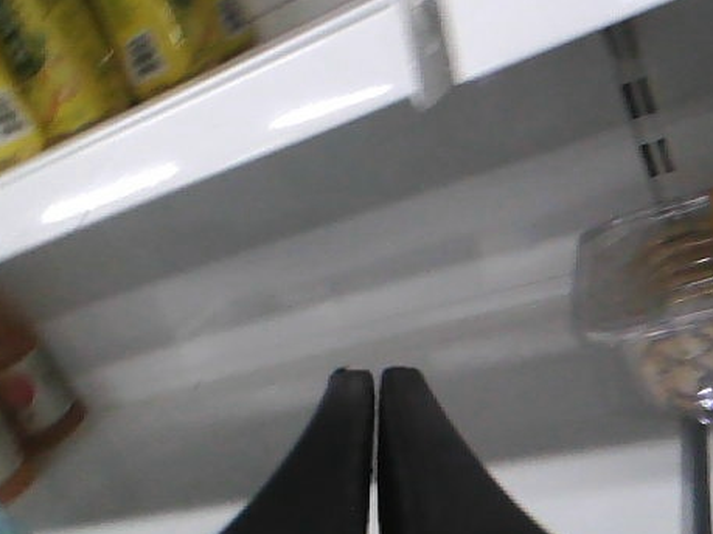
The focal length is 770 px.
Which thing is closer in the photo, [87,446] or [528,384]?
[528,384]

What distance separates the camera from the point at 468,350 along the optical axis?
2.216ft

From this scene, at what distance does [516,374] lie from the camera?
605 mm

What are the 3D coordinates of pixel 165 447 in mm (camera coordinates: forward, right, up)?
(793, -192, -182)

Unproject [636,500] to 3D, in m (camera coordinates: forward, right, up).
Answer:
(0.436, 0.156, -0.131)

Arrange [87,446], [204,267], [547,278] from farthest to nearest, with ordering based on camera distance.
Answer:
[87,446] > [204,267] > [547,278]

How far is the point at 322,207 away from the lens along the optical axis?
28.46 inches

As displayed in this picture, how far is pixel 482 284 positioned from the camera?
27.47 inches

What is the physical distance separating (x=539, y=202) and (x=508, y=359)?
133mm

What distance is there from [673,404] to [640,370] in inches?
1.18

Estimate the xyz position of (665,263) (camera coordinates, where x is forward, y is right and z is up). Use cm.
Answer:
(45.9, 18.5, 0.2)

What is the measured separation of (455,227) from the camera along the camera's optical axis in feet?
2.228

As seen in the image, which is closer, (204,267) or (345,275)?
(345,275)

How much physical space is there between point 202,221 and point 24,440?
0.359m

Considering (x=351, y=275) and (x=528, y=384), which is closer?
(x=528, y=384)

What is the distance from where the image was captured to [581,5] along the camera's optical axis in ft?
0.641

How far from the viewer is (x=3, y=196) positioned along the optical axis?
34.8 centimetres

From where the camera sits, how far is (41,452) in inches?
36.41

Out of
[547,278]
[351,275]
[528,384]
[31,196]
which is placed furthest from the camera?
[351,275]

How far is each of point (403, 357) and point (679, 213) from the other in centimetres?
29.8

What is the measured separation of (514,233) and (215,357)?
385 millimetres

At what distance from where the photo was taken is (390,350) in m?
0.746

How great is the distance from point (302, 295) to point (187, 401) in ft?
0.661
